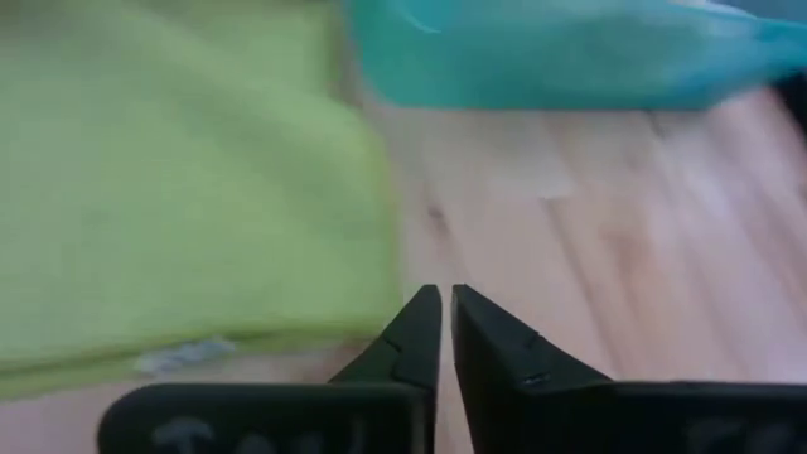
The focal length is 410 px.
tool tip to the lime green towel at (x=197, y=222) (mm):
80
